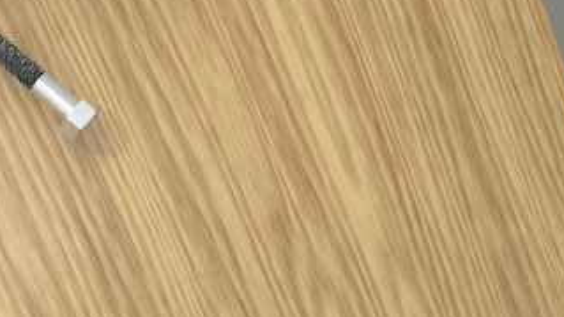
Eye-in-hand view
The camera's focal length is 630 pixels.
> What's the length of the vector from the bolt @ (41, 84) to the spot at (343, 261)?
0.117 m.
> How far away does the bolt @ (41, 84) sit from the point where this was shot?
0.178 m.
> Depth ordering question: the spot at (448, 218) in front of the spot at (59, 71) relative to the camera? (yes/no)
No.
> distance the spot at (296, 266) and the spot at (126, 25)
0.097 m.
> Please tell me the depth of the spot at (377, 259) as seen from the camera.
0.227 m.
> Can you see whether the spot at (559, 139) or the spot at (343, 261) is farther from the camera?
The spot at (559, 139).
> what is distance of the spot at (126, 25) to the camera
0.199 m.
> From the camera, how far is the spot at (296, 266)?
0.215 m.
